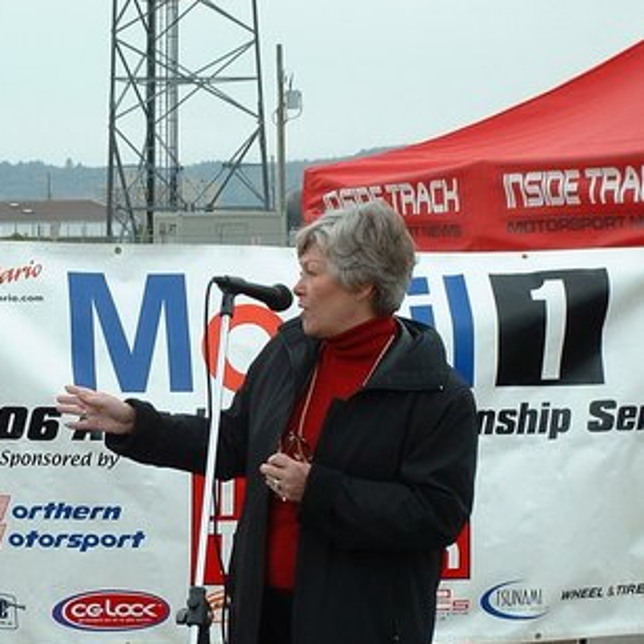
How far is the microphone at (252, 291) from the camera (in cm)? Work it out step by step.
Edge pixels: (211, 283), (293, 295)
Real span across the line of sight ≈ 19.2 cm
Apparent span = √((293 − 211)² + (295 − 283)²) = 83 px
Focal length ≈ 1830 px
Depth = focal length × real span / apparent span = 1830 × 19.2 / 83 = 423.3 cm
